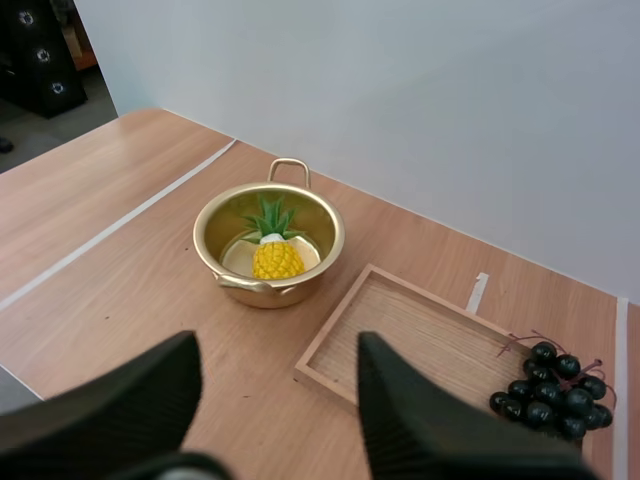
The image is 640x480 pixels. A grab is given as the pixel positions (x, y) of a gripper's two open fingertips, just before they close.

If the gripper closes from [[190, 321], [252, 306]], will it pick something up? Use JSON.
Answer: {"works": false, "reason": "finger_hits_object"}

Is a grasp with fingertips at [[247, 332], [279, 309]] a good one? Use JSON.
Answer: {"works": false, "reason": "misses"}

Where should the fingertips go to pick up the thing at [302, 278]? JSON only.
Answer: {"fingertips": [[203, 284], [234, 266]]}

